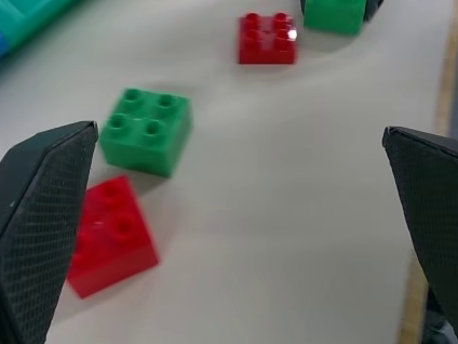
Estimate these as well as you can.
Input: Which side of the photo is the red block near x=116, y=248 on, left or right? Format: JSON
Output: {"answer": "left"}
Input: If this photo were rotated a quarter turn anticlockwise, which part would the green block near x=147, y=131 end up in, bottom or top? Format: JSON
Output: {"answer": "bottom"}
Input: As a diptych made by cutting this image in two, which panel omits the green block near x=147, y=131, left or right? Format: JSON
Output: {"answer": "right"}
